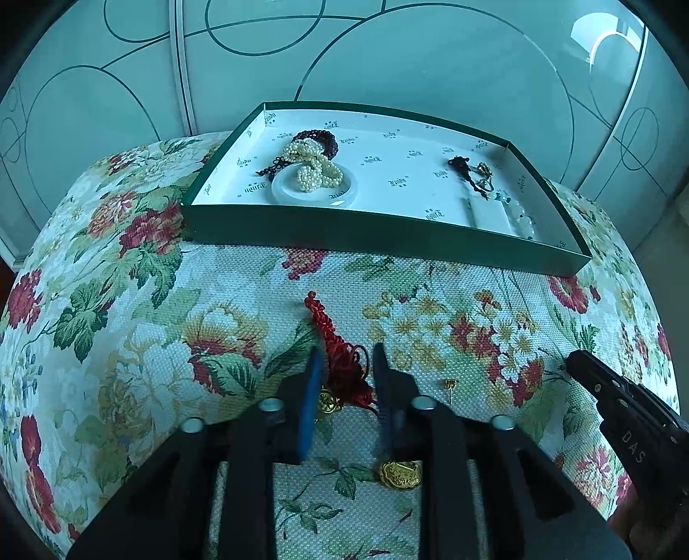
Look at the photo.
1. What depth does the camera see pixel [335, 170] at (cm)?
~20.8 centimetres
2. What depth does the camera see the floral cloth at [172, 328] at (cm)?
~13.0 centimetres
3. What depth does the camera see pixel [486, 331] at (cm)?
~15.1 centimetres
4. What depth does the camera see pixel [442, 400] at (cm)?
~12.5 centimetres
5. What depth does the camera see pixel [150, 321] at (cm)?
~13.0 centimetres
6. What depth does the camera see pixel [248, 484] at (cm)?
~4.3 centimetres
